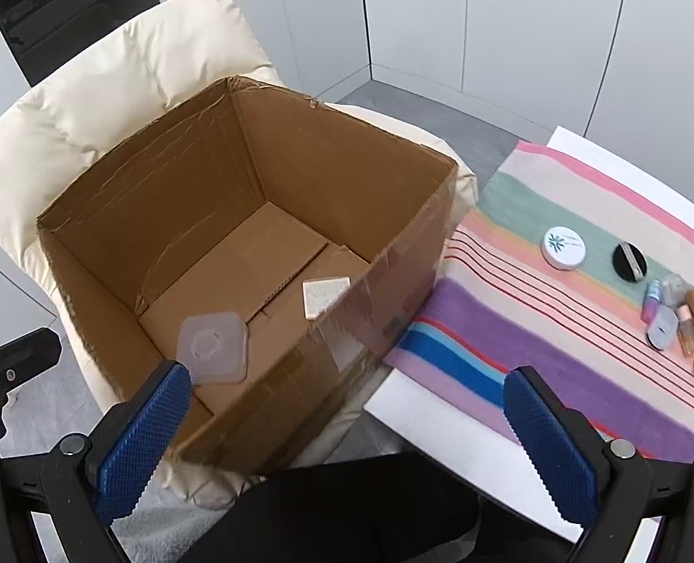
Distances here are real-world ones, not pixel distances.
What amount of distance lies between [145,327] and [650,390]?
2.068ft

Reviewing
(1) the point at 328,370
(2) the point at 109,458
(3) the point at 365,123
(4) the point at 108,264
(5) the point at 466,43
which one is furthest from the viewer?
(5) the point at 466,43

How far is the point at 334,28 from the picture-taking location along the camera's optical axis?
3.691 ft

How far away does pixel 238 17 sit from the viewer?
18.54 inches

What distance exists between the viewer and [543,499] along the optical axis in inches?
10.98

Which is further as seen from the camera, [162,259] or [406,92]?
[406,92]

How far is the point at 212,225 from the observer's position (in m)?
0.50

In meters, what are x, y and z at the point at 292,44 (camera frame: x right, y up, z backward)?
(-0.178, 0.768, -1.041)

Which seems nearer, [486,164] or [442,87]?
[486,164]

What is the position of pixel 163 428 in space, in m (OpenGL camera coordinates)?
(-0.050, -0.041, -0.090)

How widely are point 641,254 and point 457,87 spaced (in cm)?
104.9

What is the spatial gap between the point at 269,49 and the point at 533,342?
3.613 feet

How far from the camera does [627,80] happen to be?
2.334ft

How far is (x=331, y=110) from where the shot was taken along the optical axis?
0.31 meters

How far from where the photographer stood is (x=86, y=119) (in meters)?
0.41

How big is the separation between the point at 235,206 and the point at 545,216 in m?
0.42

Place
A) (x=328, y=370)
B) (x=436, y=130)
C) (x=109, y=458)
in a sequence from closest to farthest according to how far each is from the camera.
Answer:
(x=109, y=458), (x=328, y=370), (x=436, y=130)

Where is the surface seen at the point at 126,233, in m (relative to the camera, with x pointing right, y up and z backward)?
(-0.269, 0.056, -0.401)

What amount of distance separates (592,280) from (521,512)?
0.897ft

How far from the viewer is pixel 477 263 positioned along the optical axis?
1.348ft

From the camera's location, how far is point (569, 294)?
0.38m

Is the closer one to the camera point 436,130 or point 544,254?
point 544,254

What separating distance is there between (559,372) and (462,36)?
1.12 meters
